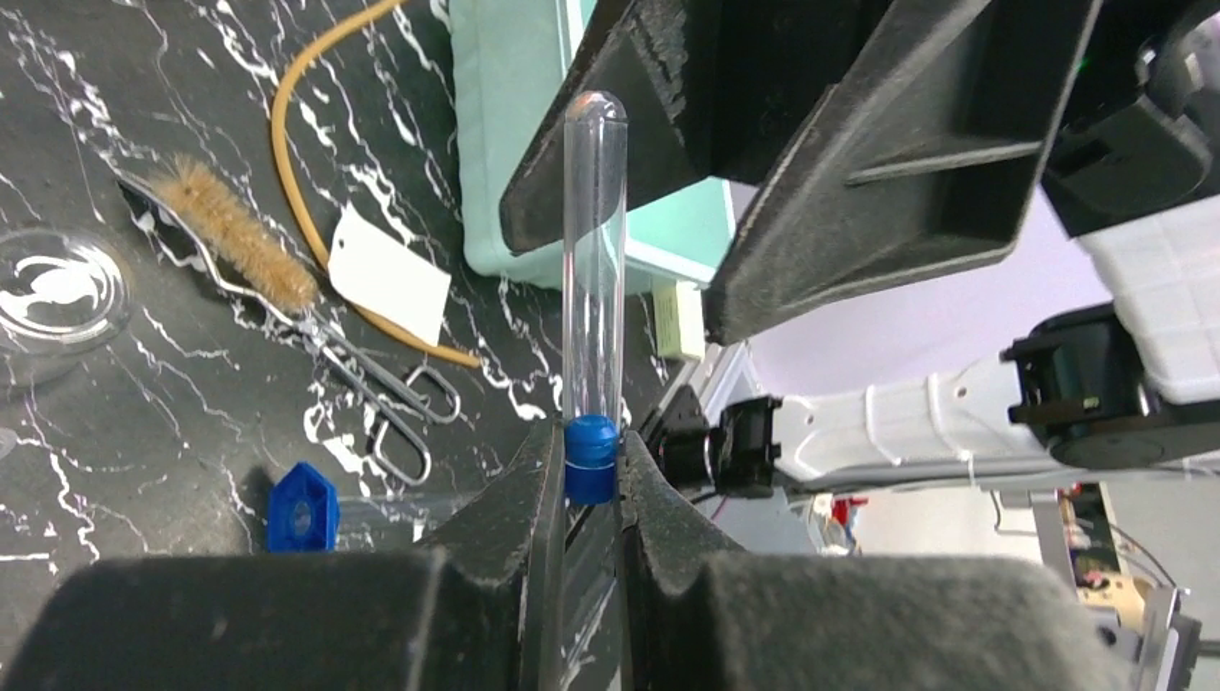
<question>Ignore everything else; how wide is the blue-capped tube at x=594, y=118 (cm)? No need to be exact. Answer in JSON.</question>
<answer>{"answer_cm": 1}</answer>
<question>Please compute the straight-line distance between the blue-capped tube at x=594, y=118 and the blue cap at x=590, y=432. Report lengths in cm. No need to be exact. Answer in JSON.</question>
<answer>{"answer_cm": 6}</answer>
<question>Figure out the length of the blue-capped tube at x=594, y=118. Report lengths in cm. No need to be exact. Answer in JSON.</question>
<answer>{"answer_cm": 8}</answer>
